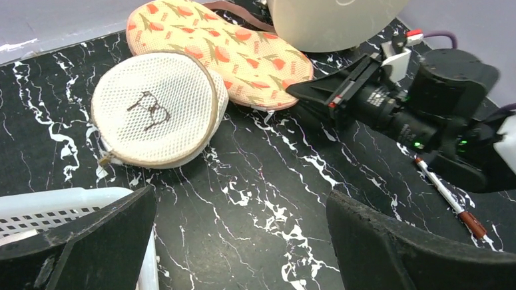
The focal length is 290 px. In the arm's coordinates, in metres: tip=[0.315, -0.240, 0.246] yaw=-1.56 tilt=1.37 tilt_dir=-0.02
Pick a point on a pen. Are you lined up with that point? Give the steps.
Pen: pixel (467, 217)
Going straight down, the gripper lands at: (216, 267)
Gap right in the image ≈ 0.363 m
Gap up in the image ≈ 0.074 m
Image right, in the arm's axes = (cos(yaw), sin(yaw)) = (cos(-1.56), sin(-1.56)) = (0.011, -1.000)
Image up, in the arm's axes = (-sin(yaw), cos(yaw)) = (1.000, 0.011)
Move = gap right · image right + gap up · image up = 0.363 · (0.011, -1.000) + 0.074 · (1.000, 0.011) = (0.078, -0.362) m
Goal = tip + move = (0.315, -0.240) + (0.078, -0.362) = (0.393, -0.602) m
Length of the move = √(0.078² + (-0.362)²) = 0.370 m
Lined up (within 0.02 m)? 0.370 ≥ 0.02, so no
